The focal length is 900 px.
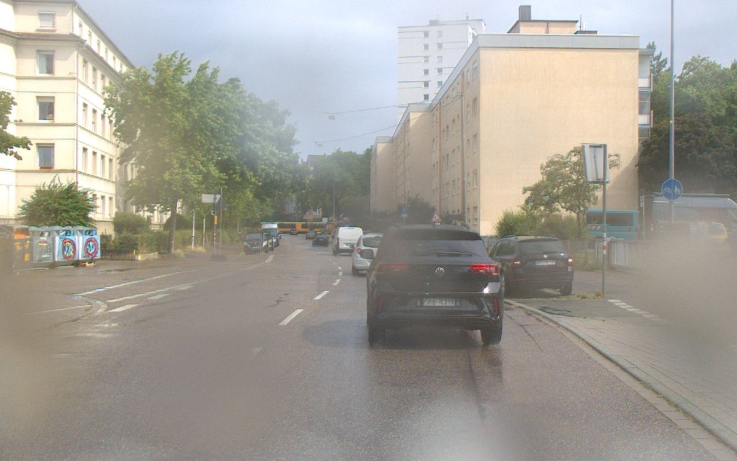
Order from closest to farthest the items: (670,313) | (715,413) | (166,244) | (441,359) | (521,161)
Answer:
(715,413) < (441,359) < (670,313) < (166,244) < (521,161)

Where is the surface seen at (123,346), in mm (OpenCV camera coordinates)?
(-3160, 1427, 11665)

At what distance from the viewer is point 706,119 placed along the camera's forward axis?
222ft

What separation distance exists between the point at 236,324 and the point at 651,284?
14.5 m

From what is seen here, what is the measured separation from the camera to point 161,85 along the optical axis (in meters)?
47.7

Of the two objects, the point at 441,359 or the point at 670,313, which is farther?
the point at 670,313

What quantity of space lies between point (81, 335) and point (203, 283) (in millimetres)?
11910

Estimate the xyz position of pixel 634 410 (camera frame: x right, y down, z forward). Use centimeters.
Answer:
(215, 139, 722)

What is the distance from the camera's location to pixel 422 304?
415 inches

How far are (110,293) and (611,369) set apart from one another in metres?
15.4

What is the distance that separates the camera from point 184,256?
5081cm

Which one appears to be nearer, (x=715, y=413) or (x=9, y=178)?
(x=715, y=413)

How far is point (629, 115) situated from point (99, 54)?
4169 cm

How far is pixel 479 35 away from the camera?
68591 millimetres

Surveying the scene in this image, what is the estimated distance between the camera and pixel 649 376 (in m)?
8.72

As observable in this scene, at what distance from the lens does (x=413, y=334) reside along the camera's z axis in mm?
10929

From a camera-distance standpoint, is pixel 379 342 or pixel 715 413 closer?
pixel 715 413

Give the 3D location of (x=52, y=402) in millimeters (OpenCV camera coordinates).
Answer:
(-2805, 1458, 8055)

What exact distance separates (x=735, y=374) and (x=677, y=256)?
16159mm

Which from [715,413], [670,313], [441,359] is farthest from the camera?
[670,313]

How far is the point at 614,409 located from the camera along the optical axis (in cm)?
732

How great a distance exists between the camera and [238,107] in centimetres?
5148

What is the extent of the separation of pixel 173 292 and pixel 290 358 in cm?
1179
